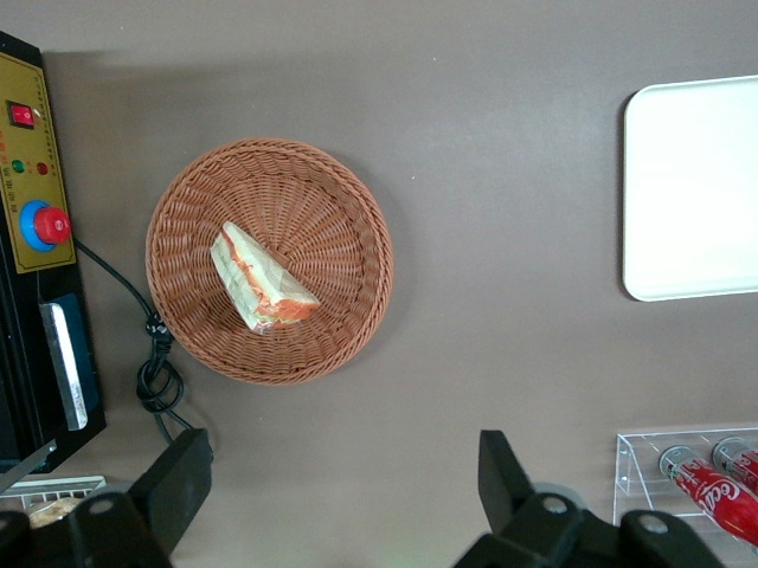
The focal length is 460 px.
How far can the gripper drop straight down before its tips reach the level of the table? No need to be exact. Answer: 439 mm
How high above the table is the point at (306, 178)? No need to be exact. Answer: 20 mm
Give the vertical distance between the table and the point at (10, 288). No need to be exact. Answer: 123 mm
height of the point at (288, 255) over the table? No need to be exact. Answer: 18 mm
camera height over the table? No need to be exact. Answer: 590 mm
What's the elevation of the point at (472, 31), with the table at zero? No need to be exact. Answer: 0 mm
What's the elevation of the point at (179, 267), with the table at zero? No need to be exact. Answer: 26 mm
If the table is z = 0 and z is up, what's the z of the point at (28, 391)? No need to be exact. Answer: 125 mm
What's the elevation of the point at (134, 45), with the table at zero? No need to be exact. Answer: 0 mm
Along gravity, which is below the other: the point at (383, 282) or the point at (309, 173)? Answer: The point at (309, 173)
